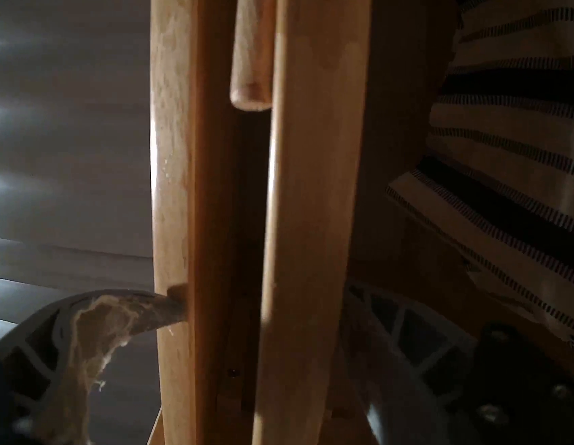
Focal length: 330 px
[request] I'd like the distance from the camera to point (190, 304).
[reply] 10.5 cm
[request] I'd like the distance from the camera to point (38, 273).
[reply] 97.1 cm
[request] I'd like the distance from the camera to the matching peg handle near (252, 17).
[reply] 5.9 cm
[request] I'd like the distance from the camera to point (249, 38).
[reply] 6.0 cm
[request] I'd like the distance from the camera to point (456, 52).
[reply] 17.2 cm
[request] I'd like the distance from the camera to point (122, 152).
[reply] 89.1 cm
